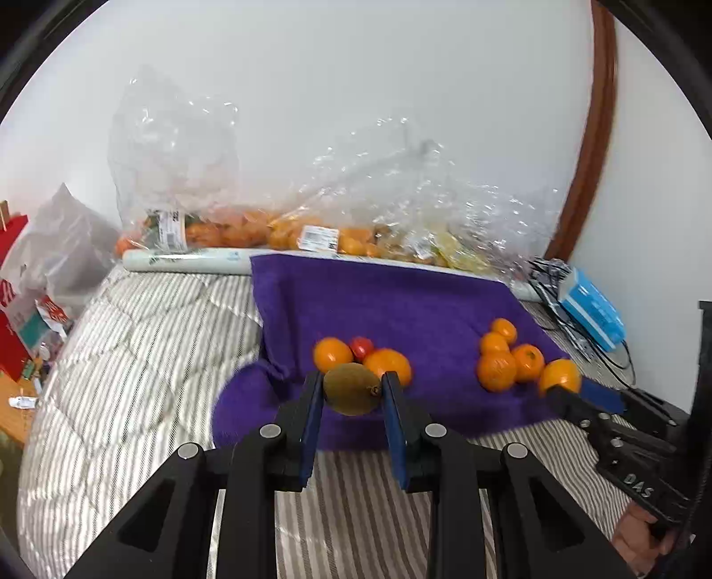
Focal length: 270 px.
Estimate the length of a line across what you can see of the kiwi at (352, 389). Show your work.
Actual size ≈ 2.4 cm
Edge pixels: (351, 362), (353, 416)
Apparent size = √((353 − 351)² + (416 − 362)²) = 54 px
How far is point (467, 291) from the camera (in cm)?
36.3
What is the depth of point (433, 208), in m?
0.408
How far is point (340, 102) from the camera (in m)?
0.340
